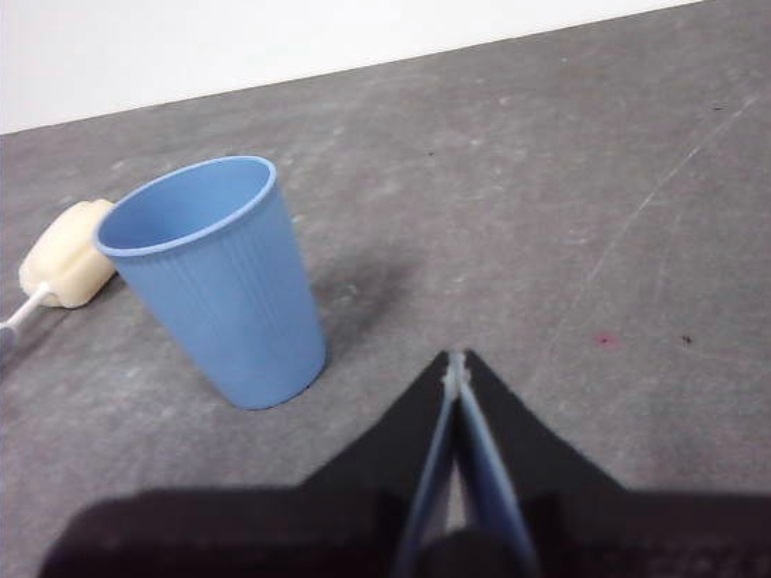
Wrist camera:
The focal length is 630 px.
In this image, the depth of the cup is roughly 26.4 centimetres.
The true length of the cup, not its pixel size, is 12.2 centimetres.
